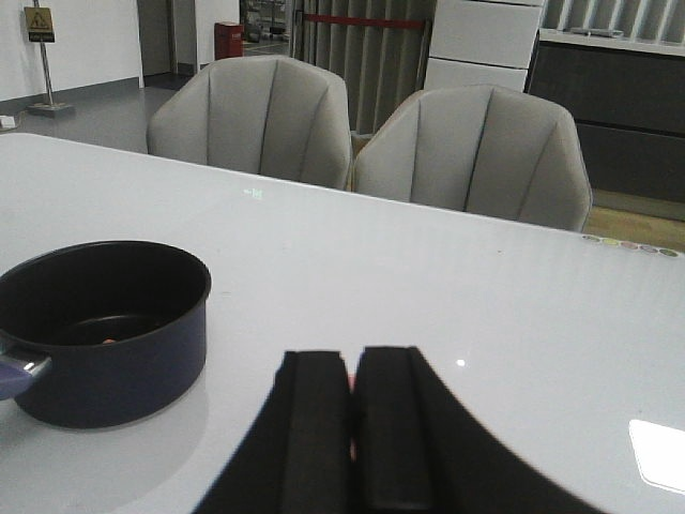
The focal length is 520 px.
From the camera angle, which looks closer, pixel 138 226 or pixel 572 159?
pixel 138 226

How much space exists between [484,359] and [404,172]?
25.61 inches

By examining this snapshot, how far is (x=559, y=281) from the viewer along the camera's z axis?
697 millimetres

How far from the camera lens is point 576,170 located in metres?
0.986

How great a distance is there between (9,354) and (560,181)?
3.032 feet

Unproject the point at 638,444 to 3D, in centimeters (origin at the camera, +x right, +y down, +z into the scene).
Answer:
(25.0, 17.1, 45.4)

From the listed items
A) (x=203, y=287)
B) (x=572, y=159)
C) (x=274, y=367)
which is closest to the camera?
(x=203, y=287)

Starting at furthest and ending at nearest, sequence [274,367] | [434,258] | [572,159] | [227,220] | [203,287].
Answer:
[572,159]
[227,220]
[434,258]
[274,367]
[203,287]

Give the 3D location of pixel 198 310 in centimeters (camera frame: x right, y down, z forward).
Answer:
(-12.1, 5.2, 42.9)

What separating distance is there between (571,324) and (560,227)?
43.3cm

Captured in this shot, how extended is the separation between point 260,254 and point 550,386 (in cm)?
38.7

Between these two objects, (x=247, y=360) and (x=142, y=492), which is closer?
(x=142, y=492)

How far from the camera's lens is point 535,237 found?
814 millimetres

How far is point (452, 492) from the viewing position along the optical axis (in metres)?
0.079

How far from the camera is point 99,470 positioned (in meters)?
0.385

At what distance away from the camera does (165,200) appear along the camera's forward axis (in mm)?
833

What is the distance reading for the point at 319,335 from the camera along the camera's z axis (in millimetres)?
551

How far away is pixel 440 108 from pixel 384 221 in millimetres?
414

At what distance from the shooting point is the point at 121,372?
0.393 metres

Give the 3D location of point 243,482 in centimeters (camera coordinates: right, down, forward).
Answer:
(-1.6, 3.6, 8.0)

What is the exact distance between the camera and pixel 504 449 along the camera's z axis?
0.287 ft

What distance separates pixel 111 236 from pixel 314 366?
677 mm

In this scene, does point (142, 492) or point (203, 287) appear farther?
point (203, 287)
